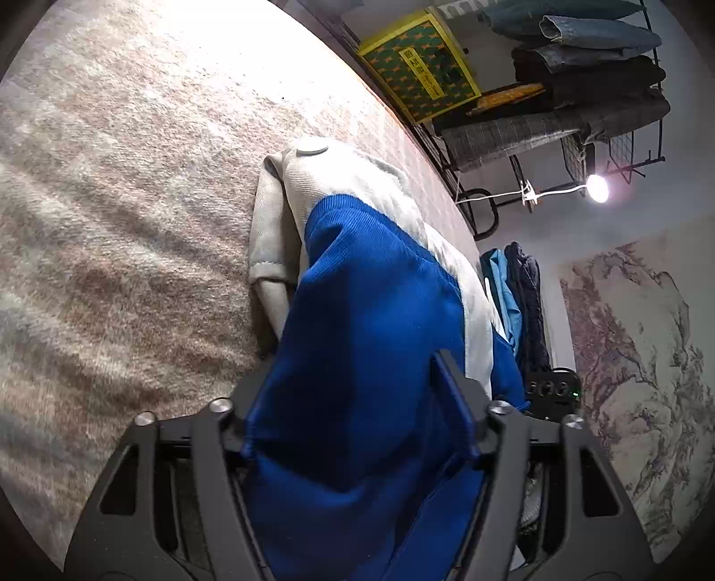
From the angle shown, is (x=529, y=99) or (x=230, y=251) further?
(x=529, y=99)

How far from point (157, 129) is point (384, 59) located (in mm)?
813

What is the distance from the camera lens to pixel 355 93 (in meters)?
0.28

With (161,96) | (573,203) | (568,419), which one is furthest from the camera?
(573,203)

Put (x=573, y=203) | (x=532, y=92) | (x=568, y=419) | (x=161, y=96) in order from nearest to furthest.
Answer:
(x=568, y=419), (x=161, y=96), (x=532, y=92), (x=573, y=203)

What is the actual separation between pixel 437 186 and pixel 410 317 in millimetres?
396

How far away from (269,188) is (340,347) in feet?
0.30

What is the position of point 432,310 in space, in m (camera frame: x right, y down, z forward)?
(0.032, 0.012, 0.120)

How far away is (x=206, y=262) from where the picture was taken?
104 millimetres

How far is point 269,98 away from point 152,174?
0.378 ft

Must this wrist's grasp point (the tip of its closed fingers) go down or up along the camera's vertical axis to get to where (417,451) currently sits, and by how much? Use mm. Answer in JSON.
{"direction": "down", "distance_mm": 41}

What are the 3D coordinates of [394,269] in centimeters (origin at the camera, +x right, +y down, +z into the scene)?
(1.4, -0.5, 10.9)

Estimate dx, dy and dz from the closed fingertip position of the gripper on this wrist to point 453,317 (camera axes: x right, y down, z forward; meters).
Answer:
(0.048, -0.017, 0.004)

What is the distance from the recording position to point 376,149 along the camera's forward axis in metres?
0.27

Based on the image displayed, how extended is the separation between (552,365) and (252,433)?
4.647ft

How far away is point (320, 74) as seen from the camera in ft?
0.75

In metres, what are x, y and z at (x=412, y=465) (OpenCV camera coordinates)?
(0.024, 0.083, 0.104)

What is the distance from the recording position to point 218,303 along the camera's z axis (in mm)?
104

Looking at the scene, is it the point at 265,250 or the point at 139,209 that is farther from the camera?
the point at 265,250

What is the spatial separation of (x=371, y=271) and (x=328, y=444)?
0.07m

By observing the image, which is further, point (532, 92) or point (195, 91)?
point (532, 92)

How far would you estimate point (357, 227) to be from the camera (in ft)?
0.33

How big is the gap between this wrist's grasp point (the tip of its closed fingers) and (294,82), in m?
0.22

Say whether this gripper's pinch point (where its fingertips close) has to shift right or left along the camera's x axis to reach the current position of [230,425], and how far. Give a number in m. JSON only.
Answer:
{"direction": "left", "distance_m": 0.038}

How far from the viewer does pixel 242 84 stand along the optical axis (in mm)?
140

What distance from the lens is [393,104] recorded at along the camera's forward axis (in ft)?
2.52

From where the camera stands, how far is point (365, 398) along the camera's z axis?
0.306ft
